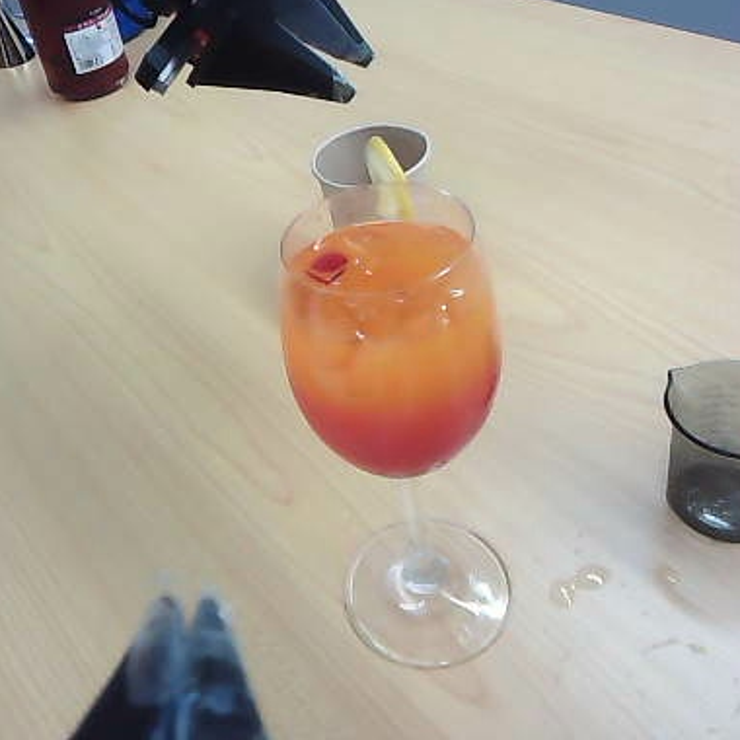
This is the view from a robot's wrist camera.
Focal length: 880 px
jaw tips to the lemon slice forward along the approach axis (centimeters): 20.8
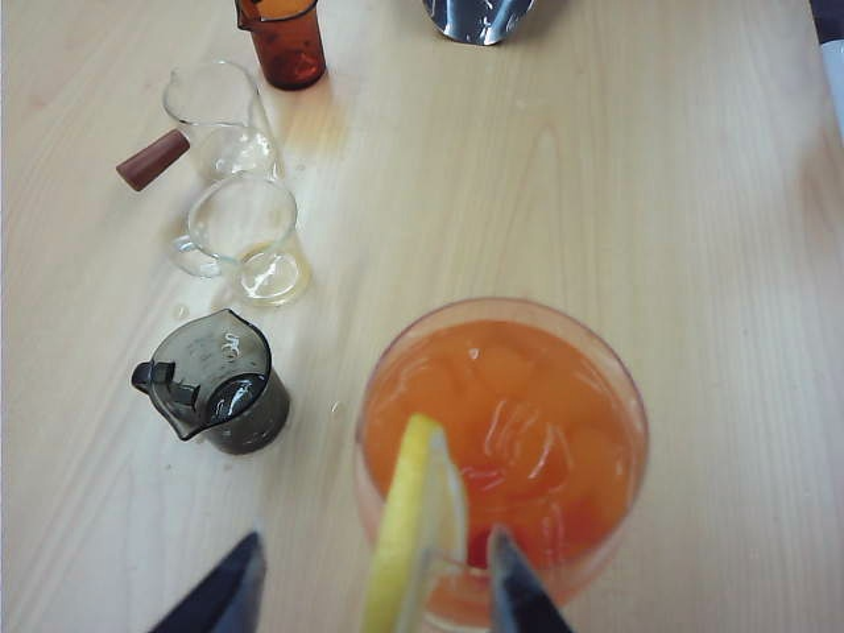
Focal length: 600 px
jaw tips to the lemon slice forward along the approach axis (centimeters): 0.9
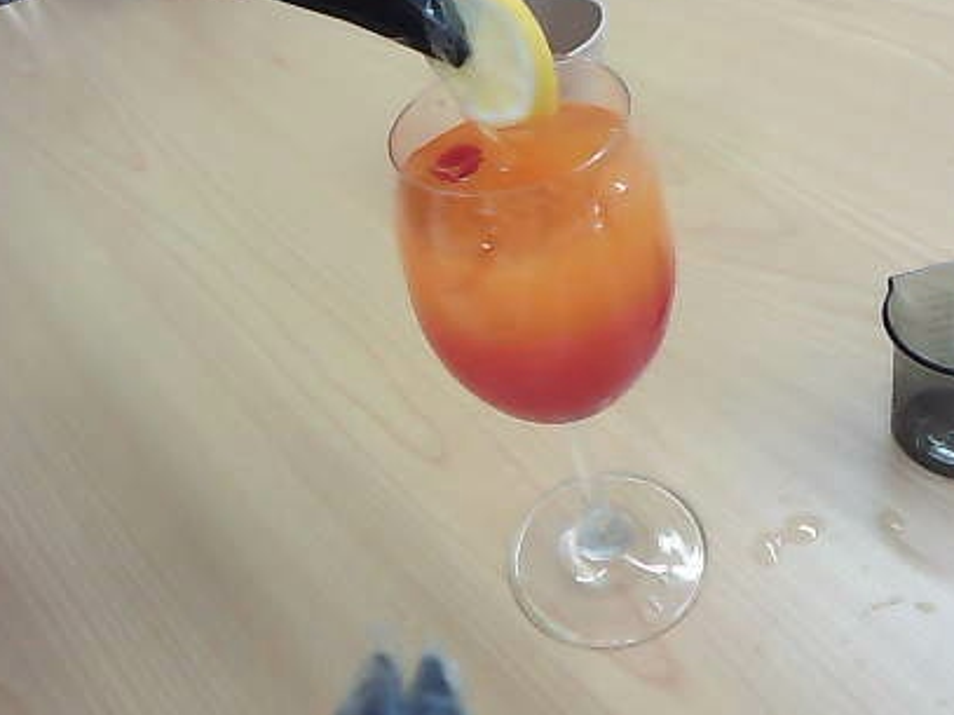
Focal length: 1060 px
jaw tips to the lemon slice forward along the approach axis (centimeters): 21.1
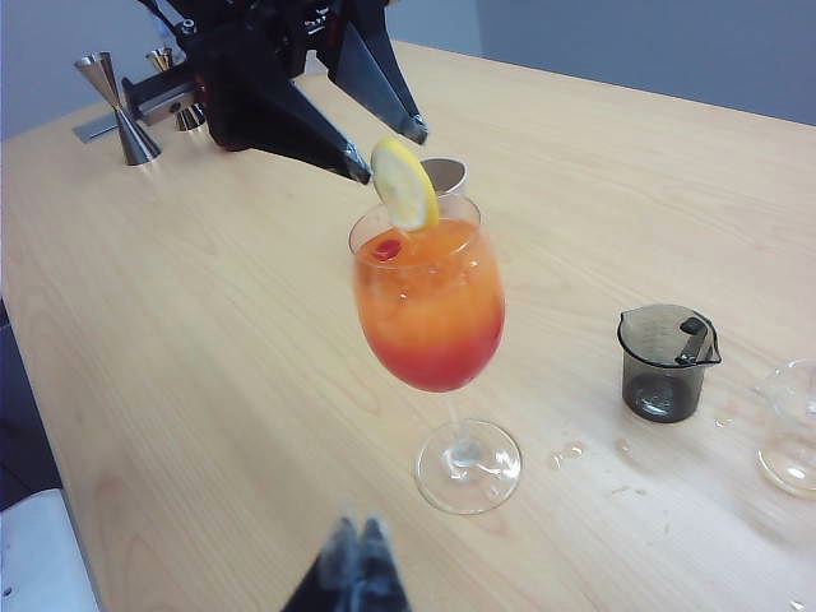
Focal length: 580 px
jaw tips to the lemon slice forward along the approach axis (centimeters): 21.5
